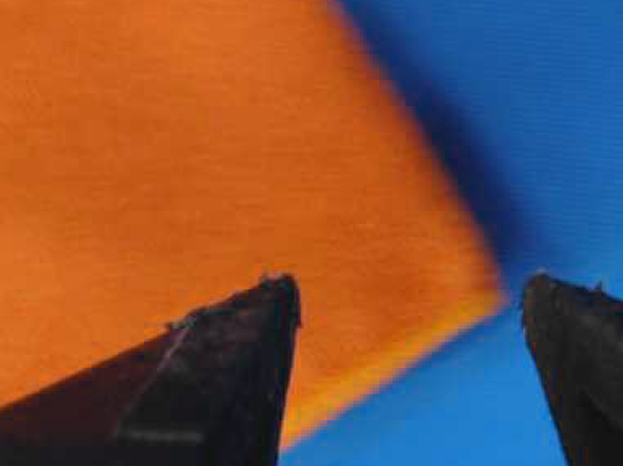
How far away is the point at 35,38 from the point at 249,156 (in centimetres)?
5.7

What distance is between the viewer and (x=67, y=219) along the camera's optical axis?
249 mm

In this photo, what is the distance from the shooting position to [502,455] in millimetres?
248

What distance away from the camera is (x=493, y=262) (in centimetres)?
24.6

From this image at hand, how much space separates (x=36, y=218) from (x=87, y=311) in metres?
0.025

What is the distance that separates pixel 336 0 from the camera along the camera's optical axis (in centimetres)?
24.8

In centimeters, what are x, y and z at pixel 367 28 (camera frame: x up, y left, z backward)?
(4.7, -1.3, -24.8)

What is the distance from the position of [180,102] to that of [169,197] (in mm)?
22

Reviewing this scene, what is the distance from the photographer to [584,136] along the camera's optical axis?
9.61 inches

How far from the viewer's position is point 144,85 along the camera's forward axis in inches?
9.77

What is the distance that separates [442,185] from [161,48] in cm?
7.3

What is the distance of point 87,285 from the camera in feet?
0.817

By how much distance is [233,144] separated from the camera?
24.7cm

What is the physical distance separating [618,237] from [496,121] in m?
0.039

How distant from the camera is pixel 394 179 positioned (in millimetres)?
245

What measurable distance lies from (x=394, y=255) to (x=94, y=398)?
15.5cm

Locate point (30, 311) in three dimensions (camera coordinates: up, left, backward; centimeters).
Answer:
(-1.8, 6.6, -25.0)

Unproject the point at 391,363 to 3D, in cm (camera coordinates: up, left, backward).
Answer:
(-3.0, -1.8, -24.5)
